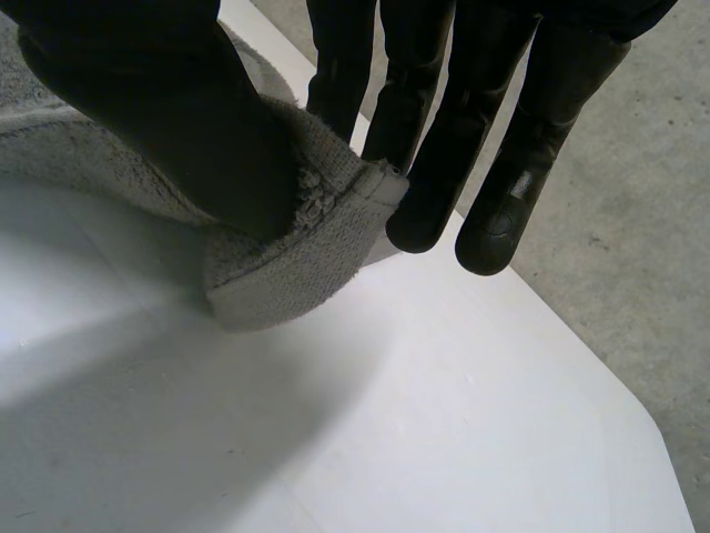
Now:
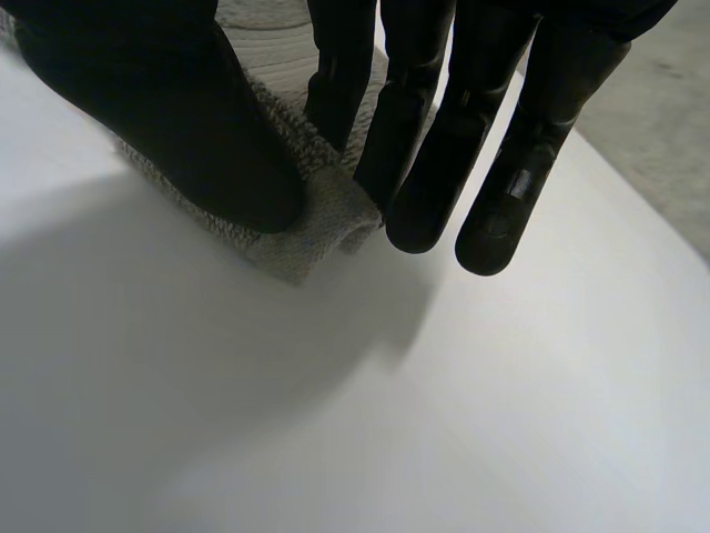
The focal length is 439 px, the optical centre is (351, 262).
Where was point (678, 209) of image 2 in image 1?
[618, 358]
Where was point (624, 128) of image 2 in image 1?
[566, 285]
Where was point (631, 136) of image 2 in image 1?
[573, 292]
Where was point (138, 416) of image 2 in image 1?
out of view
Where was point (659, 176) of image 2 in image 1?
[599, 328]
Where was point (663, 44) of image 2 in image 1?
[593, 222]
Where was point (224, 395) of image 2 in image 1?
out of view
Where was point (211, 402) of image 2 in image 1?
out of view
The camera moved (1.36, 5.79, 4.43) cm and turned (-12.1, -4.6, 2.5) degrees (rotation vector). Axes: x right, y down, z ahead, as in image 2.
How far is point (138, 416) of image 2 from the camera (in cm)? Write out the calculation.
Match in image 1: out of view, so can't triangulate
Depth by eye ≈ 18.8 cm
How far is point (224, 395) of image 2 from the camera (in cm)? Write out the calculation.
Match in image 1: out of view, so can't triangulate
Depth by eye ≈ 20.6 cm
